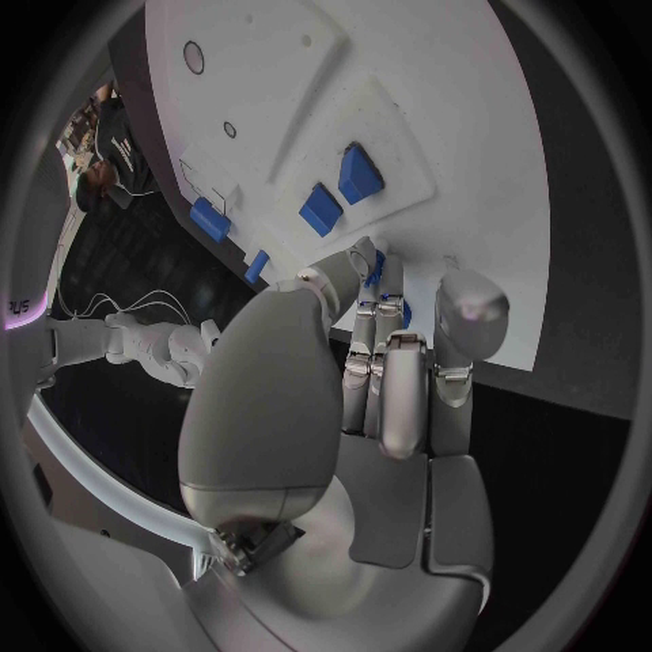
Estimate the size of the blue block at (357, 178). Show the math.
Actual span ≈ 1.9 cm
Endpoints: (343, 157), (369, 196)
Span in the image = √((369 - 343)² + (196 - 157)²) = 47 px
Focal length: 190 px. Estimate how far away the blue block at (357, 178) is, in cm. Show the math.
Distance = focal length × actual span / span in the image = 190 × 1.9 / 47 = 7.7 cm
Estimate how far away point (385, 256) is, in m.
0.120
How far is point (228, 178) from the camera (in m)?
0.148
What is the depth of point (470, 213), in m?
0.073
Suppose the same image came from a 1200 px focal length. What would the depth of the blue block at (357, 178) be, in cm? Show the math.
Distance = focal length × actual span / span in the image = 1200 × 1.9 / 47 = 48.5 cm
